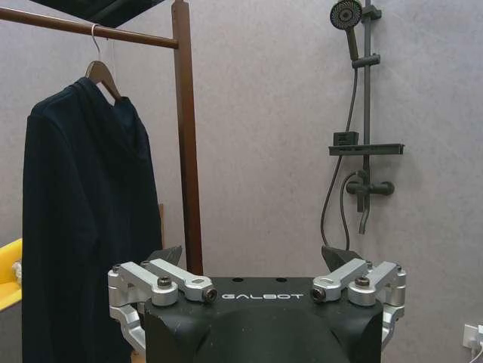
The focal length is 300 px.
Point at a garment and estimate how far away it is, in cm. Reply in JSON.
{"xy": [91, 212], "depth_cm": 58.2}
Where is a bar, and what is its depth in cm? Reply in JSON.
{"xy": [13, 15], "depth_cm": 59.2}
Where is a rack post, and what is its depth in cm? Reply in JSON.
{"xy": [192, 202], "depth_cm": 82.1}
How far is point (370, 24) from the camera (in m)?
1.202
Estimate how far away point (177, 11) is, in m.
0.771
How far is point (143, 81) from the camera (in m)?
2.260
